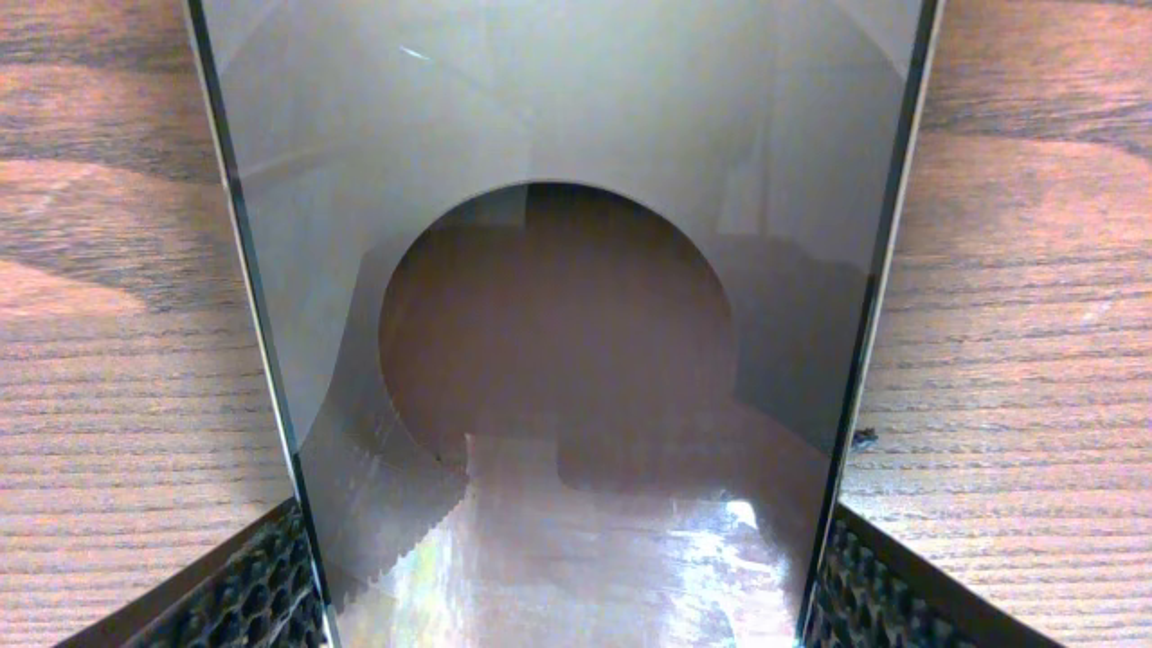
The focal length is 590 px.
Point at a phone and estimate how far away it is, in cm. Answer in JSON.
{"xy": [566, 191], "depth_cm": 6.7}
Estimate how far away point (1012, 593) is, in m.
0.099
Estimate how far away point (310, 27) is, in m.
0.060
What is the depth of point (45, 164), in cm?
7.4
